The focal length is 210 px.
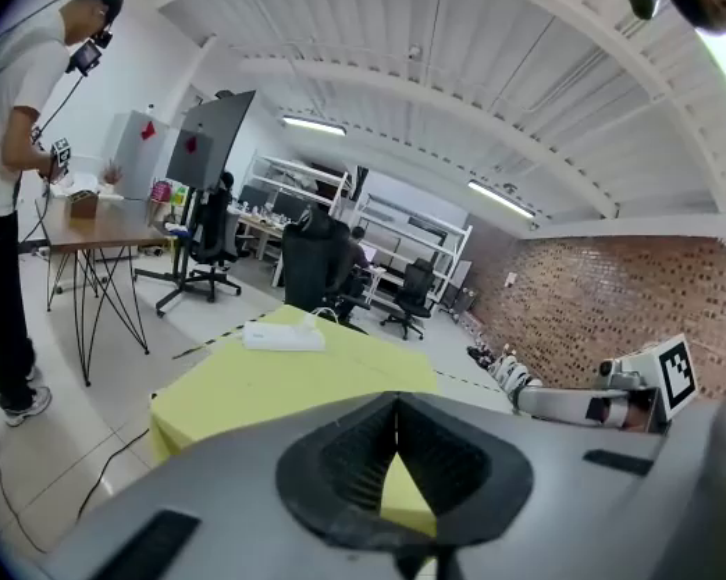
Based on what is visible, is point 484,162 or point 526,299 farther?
point 526,299

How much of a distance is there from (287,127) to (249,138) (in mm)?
1070

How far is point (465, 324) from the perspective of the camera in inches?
176.99

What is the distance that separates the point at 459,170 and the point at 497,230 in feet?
9.089

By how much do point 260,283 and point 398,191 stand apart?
484.2cm

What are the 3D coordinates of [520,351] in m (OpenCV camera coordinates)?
(2.377, 0.947, 2.588)

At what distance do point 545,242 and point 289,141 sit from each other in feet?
17.940

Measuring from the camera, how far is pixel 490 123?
163.9 cm

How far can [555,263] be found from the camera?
2.459m

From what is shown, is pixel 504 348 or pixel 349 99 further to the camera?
pixel 504 348

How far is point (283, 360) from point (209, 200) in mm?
1858

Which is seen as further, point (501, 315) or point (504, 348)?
point (501, 315)

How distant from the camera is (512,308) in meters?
3.213

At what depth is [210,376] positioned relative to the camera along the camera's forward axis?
365 mm

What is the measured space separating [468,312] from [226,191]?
5.098 metres

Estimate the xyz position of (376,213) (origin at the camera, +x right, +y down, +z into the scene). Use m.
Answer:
(0.290, -1.832, 4.851)

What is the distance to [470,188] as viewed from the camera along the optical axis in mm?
3470

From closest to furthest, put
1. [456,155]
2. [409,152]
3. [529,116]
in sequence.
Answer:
[529,116], [456,155], [409,152]

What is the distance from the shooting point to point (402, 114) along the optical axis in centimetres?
241.4

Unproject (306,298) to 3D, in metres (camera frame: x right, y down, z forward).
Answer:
(-0.354, 0.052, 1.314)

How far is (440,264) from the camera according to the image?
4802 mm

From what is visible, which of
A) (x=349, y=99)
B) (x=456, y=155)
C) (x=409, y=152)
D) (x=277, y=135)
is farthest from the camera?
(x=277, y=135)

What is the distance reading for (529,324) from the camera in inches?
103.52
